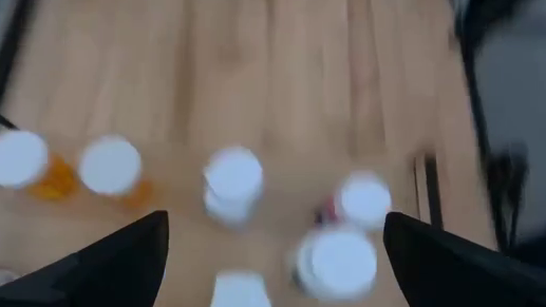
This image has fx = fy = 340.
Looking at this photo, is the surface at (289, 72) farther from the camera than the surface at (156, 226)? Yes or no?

Yes.

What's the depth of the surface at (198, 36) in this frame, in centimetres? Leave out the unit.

58.2

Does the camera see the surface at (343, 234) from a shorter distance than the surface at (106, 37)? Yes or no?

Yes.

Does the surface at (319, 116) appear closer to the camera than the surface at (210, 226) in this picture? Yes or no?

No.

